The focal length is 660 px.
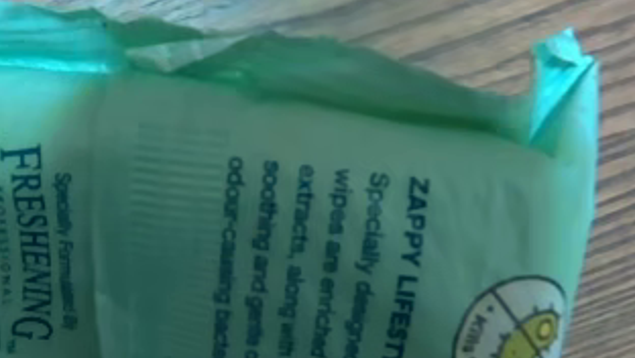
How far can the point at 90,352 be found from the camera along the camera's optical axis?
0.199 feet

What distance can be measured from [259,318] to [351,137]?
0.018 meters

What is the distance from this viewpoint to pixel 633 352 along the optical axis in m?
0.213

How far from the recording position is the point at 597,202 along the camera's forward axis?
8.09 inches

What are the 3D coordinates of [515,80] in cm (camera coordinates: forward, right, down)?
(19.7, 5.3, -2.7)

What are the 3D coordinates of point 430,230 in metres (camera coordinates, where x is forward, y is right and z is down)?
(0.059, 0.009, 0.005)

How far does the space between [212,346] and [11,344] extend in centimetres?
2.0

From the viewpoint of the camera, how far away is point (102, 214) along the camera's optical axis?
0.058 m

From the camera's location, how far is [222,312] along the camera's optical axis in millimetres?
59

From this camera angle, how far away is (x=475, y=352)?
6.0 centimetres

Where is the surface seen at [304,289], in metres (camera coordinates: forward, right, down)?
(0.059, -0.001, 0.010)

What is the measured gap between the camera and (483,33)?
0.195 m

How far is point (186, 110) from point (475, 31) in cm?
15.0

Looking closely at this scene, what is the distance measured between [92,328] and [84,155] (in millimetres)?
17

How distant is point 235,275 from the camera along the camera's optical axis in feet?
0.192

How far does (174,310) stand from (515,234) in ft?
0.101

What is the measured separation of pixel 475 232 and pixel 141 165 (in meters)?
0.029

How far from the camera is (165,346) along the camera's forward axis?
2.37 inches
